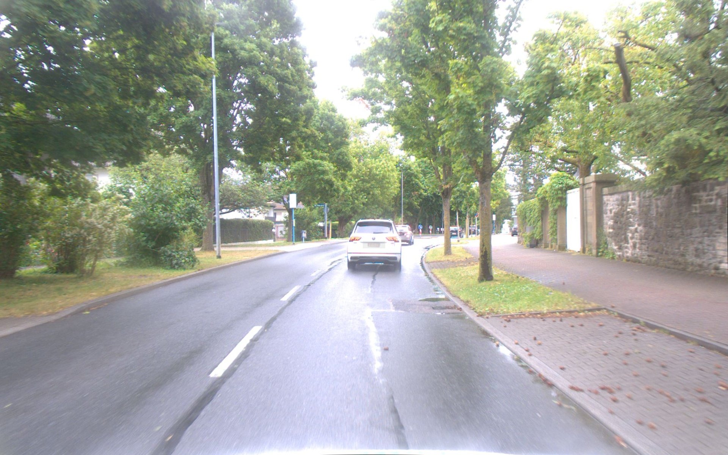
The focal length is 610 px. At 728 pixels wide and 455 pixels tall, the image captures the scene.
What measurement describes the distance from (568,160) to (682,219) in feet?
55.8

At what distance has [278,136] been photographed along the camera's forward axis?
1104 inches

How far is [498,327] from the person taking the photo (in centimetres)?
933

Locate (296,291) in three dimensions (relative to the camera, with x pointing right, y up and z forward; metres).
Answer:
(-1.66, -1.47, 13.93)

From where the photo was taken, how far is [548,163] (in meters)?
29.5

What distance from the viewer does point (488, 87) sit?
13.0 metres

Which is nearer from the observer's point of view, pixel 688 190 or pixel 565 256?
pixel 688 190

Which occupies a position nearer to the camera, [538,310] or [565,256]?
[538,310]

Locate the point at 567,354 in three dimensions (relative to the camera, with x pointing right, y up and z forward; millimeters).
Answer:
(2336, -1481, 7263)

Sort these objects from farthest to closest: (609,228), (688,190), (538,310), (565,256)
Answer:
(565,256)
(609,228)
(688,190)
(538,310)

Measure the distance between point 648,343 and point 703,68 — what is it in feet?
23.2

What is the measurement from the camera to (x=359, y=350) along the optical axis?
303 inches

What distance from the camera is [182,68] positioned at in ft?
43.5

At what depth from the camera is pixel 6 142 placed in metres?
9.89

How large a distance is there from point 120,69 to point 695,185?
1380 centimetres

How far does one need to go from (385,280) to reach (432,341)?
9.16 metres

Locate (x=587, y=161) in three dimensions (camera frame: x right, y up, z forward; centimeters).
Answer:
(1013, 278, 2857)

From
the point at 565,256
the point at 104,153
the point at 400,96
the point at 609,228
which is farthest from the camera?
the point at 400,96

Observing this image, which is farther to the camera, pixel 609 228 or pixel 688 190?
pixel 609 228

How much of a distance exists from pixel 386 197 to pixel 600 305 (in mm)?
67188

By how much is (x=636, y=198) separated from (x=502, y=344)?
1047 centimetres

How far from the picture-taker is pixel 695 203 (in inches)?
534

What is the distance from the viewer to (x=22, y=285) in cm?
1409
